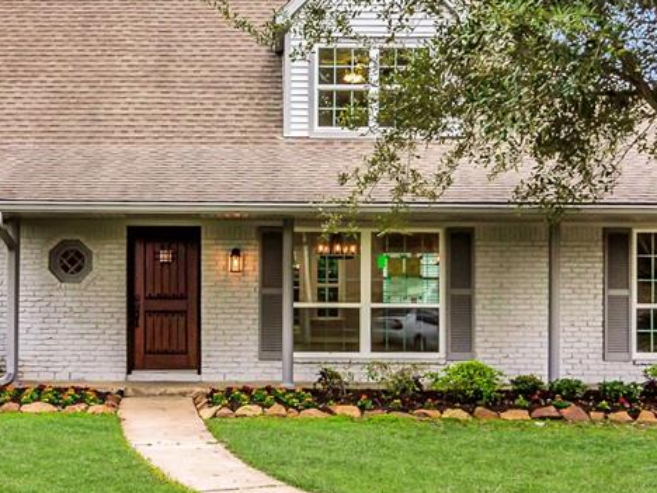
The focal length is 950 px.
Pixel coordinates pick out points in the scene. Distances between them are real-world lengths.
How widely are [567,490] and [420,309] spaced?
18.7 feet

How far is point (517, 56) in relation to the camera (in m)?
7.12

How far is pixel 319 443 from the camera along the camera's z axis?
28.7 ft

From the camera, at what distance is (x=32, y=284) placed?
12.2 meters

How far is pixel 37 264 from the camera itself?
40.1 ft

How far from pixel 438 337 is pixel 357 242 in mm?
1654

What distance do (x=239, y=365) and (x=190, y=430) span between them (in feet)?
10.2

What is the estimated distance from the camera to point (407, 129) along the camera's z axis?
8897 millimetres

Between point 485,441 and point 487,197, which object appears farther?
point 487,197

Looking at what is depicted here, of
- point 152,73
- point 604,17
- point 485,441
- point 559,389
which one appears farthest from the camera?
point 152,73

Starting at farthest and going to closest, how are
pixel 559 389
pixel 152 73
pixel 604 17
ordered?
pixel 152 73
pixel 559 389
pixel 604 17

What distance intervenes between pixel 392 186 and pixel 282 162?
5.38 ft

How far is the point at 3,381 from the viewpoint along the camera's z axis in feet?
38.6

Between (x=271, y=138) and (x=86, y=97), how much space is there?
2896 mm

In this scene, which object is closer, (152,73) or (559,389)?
(559,389)

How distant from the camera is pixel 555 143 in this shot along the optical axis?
8838 mm

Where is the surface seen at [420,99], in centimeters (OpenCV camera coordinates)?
(80, -130, 855)

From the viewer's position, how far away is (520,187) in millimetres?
10573

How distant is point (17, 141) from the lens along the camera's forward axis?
13151 mm

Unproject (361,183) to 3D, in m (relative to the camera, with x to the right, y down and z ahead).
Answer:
(0.31, -0.62, 9.43)

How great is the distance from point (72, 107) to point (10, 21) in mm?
2606

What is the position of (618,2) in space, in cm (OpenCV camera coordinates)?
(205, -174, 709)

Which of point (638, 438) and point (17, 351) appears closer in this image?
point (638, 438)
